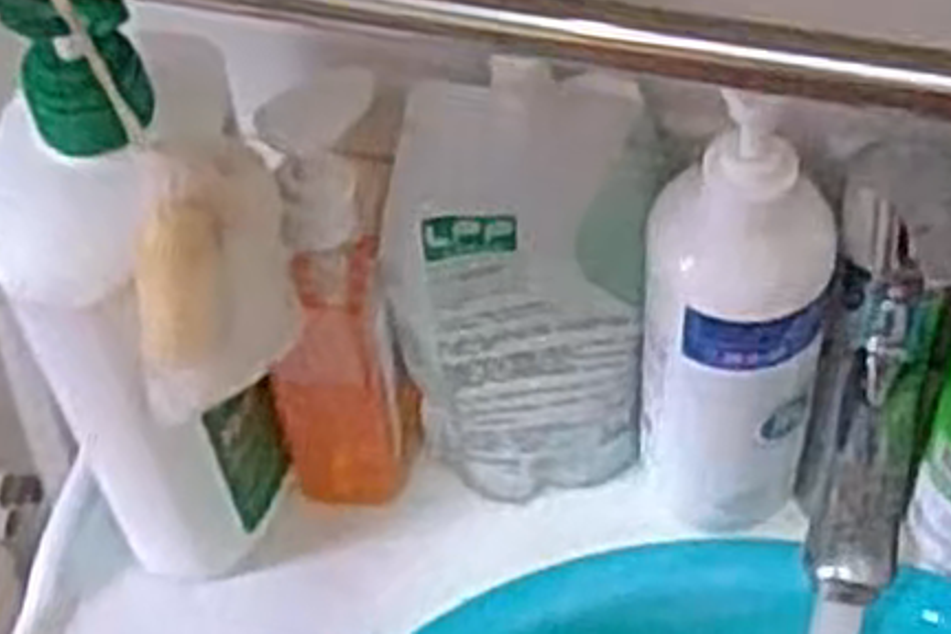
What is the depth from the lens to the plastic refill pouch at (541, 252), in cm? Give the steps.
Edges: (533, 59), (488, 497)
Actual size parallel to the image plane ≈ 16.1 cm
Size in the image = √((533 − 488)² + (497 − 59)²) = 440 px
Focal length ≈ 1650 px
Depth = focal length × actual size ÷ size in the image = 1650 × 16.1 ÷ 440 = 60.4 cm
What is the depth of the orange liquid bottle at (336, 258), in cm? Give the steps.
Edges: (325, 68), (347, 505)
Actual size parallel to the image plane ≈ 15.9 cm
Size in the image = √((347 − 325)² + (505 − 68)²) = 438 px
Depth = focal length × actual size ÷ size in the image = 1650 × 15.9 ÷ 438 = 59.9 cm
